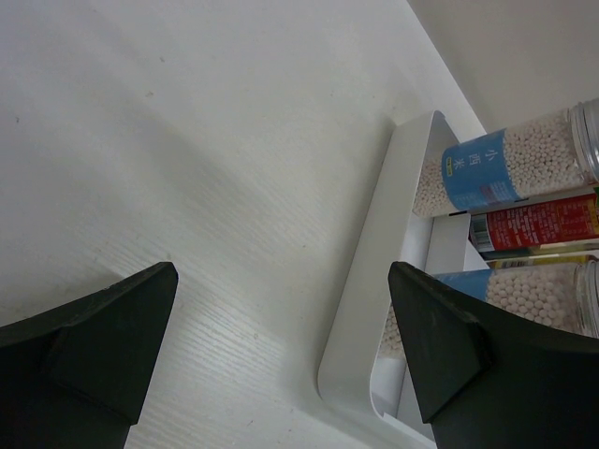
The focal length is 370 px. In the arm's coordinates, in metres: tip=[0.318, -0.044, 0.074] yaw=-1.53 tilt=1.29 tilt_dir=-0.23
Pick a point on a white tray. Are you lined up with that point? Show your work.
White tray: pixel (360, 385)
Going straight down, the gripper lands at: (204, 286)
Error right in the picture ≈ 0.081 m
Error up in the picture ≈ -0.051 m
Picture right, in the arm's axes = (cos(yaw), sin(yaw)) = (cos(-1.53), sin(-1.53)) = (0.041, -0.999)
Picture up, in the arm's axes = (-sin(yaw), cos(yaw)) = (0.999, 0.041)
Move = error right × picture right + error up × picture up = 0.081 × (0.041, -0.999) + (-0.051) × (0.999, 0.041) = (-0.048, -0.083) m
New position = tip + move = (0.318, -0.044) + (-0.048, -0.083) = (0.270, -0.127) m
Length of the move = √((-0.048)² + (-0.083)²) = 0.096 m
Lined up (within 0.02 m)? 0.096 ≥ 0.02, so no
